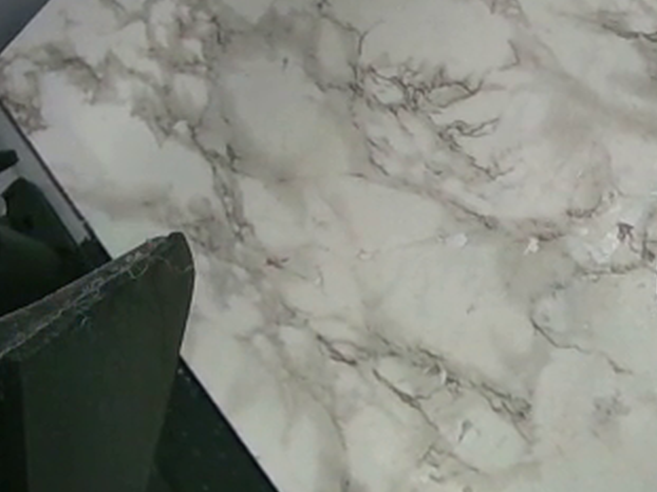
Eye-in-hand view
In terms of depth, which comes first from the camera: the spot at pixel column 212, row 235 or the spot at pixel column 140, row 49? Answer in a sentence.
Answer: Of the spot at pixel column 140, row 49 and the spot at pixel column 212, row 235, the one nearer the lens is the spot at pixel column 212, row 235.
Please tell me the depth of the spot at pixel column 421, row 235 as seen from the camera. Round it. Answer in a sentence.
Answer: The camera is separated from the spot at pixel column 421, row 235 by 0.44 m.
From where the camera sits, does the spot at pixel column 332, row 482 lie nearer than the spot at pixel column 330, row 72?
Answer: Yes
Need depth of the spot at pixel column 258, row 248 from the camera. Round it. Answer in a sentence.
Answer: The spot at pixel column 258, row 248 has a depth from the camera of 0.50 m.
